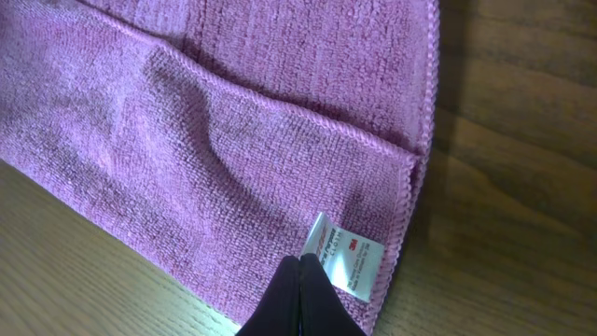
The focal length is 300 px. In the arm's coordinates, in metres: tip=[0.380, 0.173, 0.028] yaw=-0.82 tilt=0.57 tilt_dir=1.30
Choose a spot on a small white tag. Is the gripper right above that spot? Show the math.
Small white tag: pixel (349, 253)
Where the gripper would land: (324, 251)
Error right in the picture: about 0.014 m
Error up in the picture: about 0.003 m
Picture right, in the arm's axes = (cos(yaw), sin(yaw)) = (cos(-0.82), sin(-0.82)) = (0.682, -0.731)
Picture up, in the arm's axes = (-sin(yaw), cos(yaw)) = (0.731, 0.682)
Move = error right * picture right + error up * picture up = 0.014 * (0.682, -0.731) + 0.003 * (0.731, 0.682) = (0.012, -0.008) m
Target = tip + move = (0.380, 0.173) + (0.012, -0.008) = (0.392, 0.165) m
Distance to move = sqrt(0.012^2 + (-0.008)^2) = 0.014 m
Lined up (within 0.02 m)? 0.014 < 0.02, so yes
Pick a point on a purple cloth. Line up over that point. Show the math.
Purple cloth: pixel (212, 119)
Where the gripper would land: (324, 251)
Error right in the picture: about -0.047 m
Error up in the picture: about 0.057 m
Picture right, in the arm's axes = (cos(yaw), sin(yaw)) = (cos(-0.82), sin(-0.82)) = (0.682, -0.731)
Picture up, in the arm's axes = (-sin(yaw), cos(yaw)) = (0.731, 0.682)
Move = error right * picture right + error up * picture up = -0.047 * (0.682, -0.731) + 0.057 * (0.731, 0.682) = (0.010, 0.073) m
Target = tip + move = (0.380, 0.173) + (0.010, 0.073) = (0.390, 0.246) m
Distance to move = sqrt(0.010^2 + 0.073^2) = 0.074 m
Lined up to begin with (within 0.02 m)? 0.074 >= 0.02, so no
